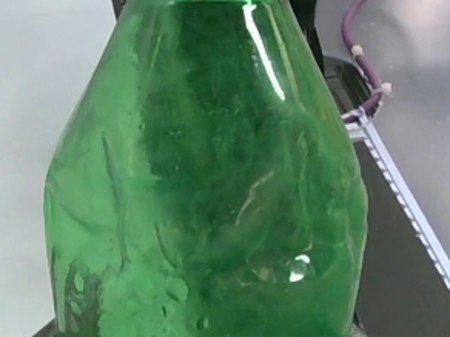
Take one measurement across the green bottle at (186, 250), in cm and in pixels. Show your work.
Physical size ≈ 5.7 cm
Edge pixels: (48, 250), (362, 250)
Apparent size = 362 - 48 = 314 px
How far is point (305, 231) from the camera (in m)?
0.10
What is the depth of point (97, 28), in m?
0.52
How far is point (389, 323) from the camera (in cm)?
33.7
